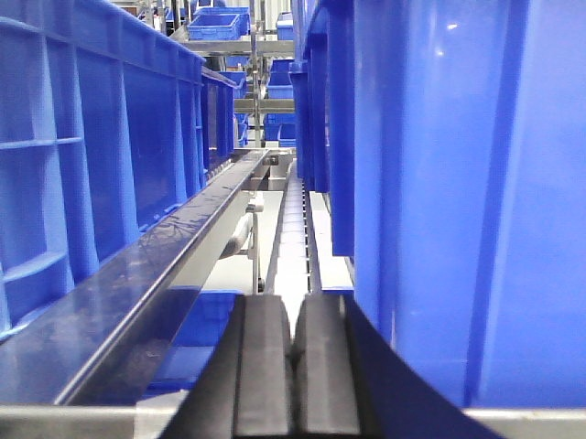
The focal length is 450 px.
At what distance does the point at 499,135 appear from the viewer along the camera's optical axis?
0.152 m

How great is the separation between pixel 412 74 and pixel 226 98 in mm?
736

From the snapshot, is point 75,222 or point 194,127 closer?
point 75,222

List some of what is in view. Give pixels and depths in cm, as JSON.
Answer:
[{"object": "roller track", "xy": [293, 229], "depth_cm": 52.5}, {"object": "sloping steel rail", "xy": [165, 265], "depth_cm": 28.7}]

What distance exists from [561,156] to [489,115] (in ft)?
0.098

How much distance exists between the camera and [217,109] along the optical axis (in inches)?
30.95

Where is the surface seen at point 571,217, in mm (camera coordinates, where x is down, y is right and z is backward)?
(4, 100, -162)

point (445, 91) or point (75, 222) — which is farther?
point (75, 222)

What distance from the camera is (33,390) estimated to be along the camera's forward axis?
0.170 m

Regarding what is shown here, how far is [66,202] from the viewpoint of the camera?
24.0cm

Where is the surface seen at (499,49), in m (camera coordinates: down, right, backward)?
(-0.050, 0.067, -0.147)

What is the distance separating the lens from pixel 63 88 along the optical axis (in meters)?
0.234

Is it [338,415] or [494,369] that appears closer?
[338,415]

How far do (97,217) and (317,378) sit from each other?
0.232 meters

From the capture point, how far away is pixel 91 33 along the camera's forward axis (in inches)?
10.23

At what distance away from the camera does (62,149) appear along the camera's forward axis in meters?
0.234

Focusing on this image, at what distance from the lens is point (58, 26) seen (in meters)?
0.226

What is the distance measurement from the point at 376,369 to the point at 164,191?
0.365 metres
